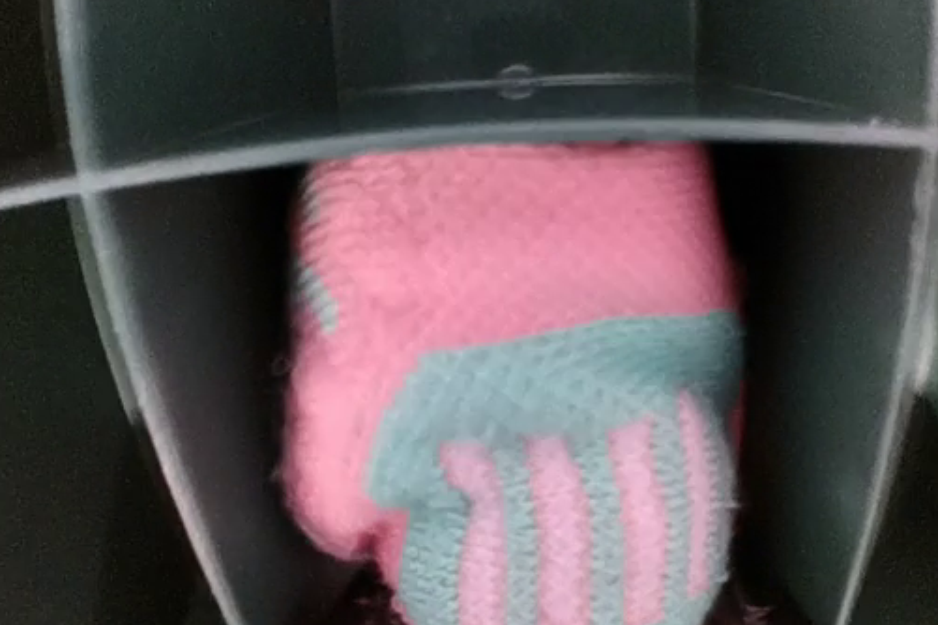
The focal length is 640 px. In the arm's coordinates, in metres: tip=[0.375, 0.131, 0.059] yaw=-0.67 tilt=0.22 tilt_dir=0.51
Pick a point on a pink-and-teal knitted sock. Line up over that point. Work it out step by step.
Pink-and-teal knitted sock: pixel (519, 433)
Going straight down, the gripper lands at: (564, 550)
Offset right in the picture ≈ -0.005 m
Offset up in the picture ≈ 0.025 m
Picture right, in the arm's axes = (cos(yaw), sin(yaw)) = (cos(-0.67), sin(-0.67)) = (0.784, -0.621)
Picture up, in the arm's axes = (-sin(yaw), cos(yaw)) = (0.621, 0.784)
Move = offset right * picture right + offset up * picture up = -0.005 * (0.784, -0.621) + 0.025 * (0.621, 0.784) = (0.012, 0.023) m
New position = tip + move = (0.375, 0.131) + (0.012, 0.023) = (0.387, 0.154) m
Length of the move = sqrt(0.012^2 + 0.023^2) = 0.026 m
Lined up already (within 0.02 m)? 0.026 >= 0.02, so no
